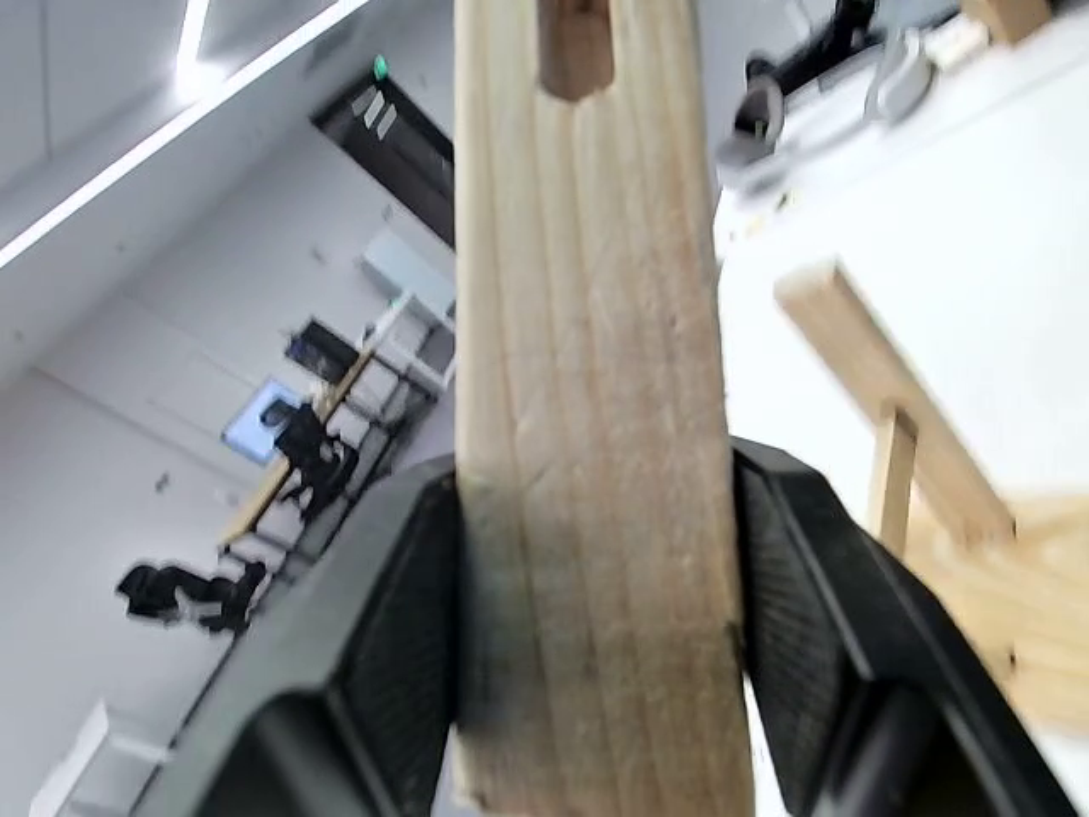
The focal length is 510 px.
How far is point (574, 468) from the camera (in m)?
0.074
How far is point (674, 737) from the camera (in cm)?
7.1
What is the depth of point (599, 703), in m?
0.071
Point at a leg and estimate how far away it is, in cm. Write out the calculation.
Position in the image: (589, 426)
Edges: (456, 410), (723, 407)
Size in pixels = √((723 - 456)² + (410 - 407)²) = 267 px
True size ≈ 3.9 cm
Distance = focal length × true size / size in pixels = 510 × 3.9 / 267 = 7.4 cm
